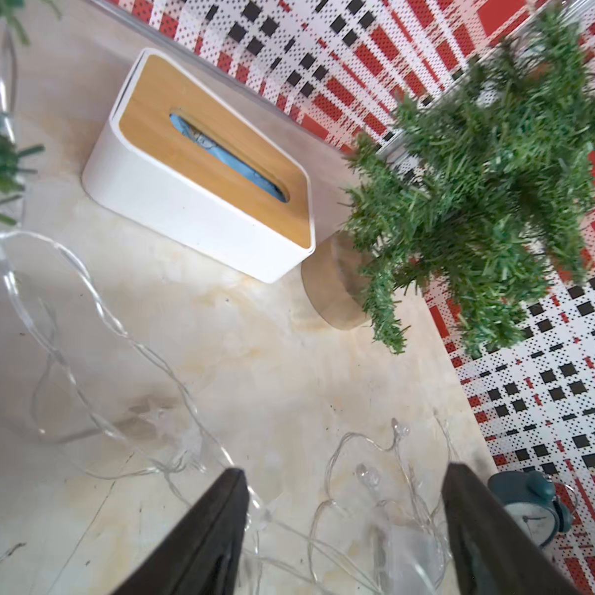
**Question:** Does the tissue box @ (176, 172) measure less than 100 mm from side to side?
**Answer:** No

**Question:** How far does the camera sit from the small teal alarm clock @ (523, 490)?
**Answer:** 465 mm

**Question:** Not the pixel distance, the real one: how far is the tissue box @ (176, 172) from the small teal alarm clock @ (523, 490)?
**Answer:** 548 mm

